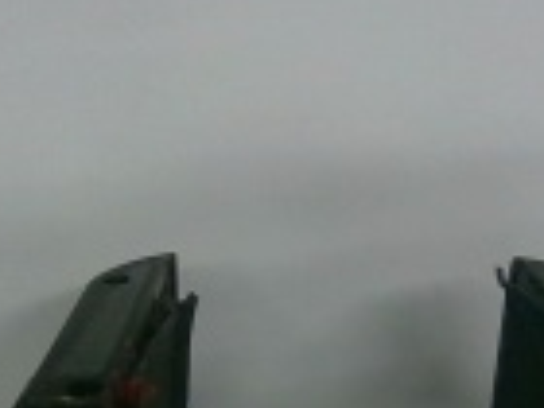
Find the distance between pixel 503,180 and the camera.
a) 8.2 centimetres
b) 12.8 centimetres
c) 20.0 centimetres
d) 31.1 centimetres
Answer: b
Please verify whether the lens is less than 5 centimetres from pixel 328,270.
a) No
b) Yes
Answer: a
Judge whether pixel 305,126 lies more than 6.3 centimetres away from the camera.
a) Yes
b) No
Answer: a
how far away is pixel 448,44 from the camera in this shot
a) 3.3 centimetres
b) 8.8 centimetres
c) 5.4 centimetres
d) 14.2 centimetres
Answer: d
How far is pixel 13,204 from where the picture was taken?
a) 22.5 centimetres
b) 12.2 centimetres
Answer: b
